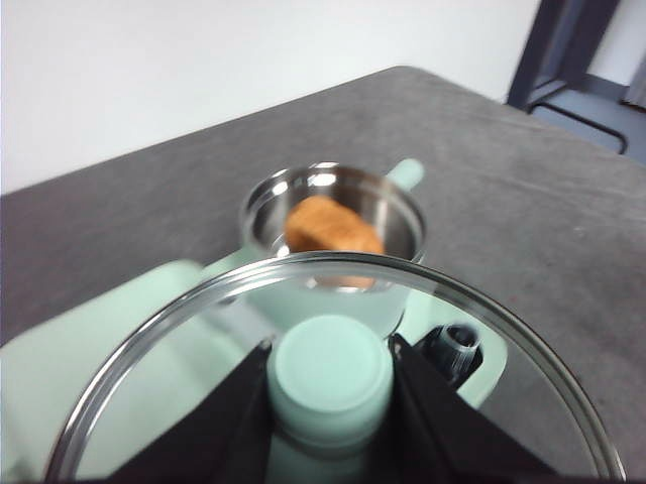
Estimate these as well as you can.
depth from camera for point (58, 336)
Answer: About 339mm
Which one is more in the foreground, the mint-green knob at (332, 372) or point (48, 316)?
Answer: The mint-green knob at (332, 372)
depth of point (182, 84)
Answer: About 683mm
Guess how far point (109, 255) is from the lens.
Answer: About 520mm
